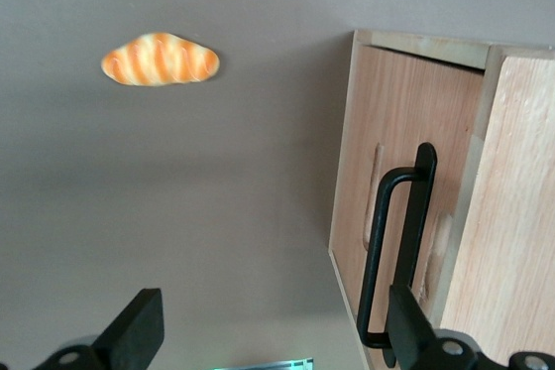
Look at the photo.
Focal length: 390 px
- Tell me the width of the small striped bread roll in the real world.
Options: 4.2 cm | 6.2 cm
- 6.2 cm
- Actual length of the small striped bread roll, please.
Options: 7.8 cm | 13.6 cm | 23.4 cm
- 13.6 cm
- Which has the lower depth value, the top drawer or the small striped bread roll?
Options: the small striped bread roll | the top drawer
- the top drawer
